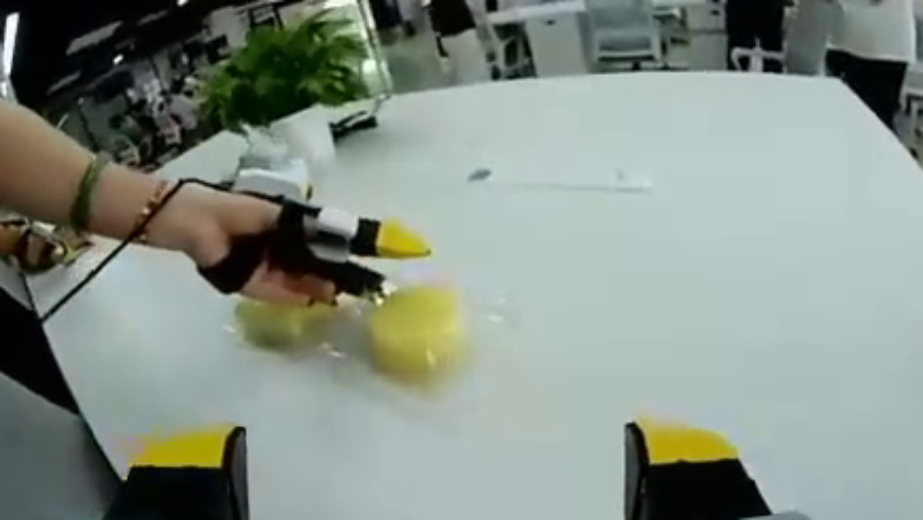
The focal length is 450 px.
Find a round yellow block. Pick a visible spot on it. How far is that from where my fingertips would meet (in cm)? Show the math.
Where the fingertips would meet: pixel (473, 417), depth ≈ 12.8 cm
Round yellow block: pixel (416, 327), depth ≈ 34.8 cm
Forward = object depth − fingertip depth = 34.8 − 12.8 = 22.0 cm
Right of the fingertips ≈ -2.6 cm
Down from the fingertips ≈ 1.8 cm
Distance = √(forward² + right² + down²) = √(22.0² + (-2.6)² + 1.8²) = 22.2 cm
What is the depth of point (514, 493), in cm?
24.0
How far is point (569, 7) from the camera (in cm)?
284.1
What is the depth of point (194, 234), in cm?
32.0
